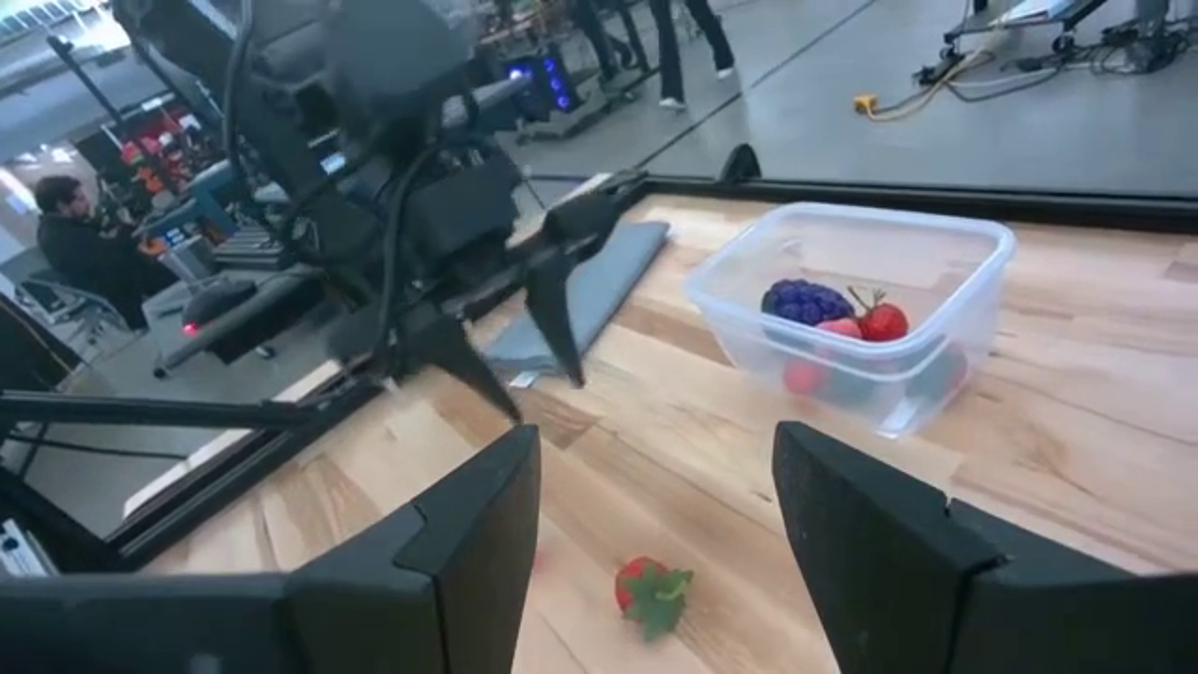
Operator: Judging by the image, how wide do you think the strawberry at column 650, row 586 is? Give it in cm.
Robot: 3.6 centimetres.
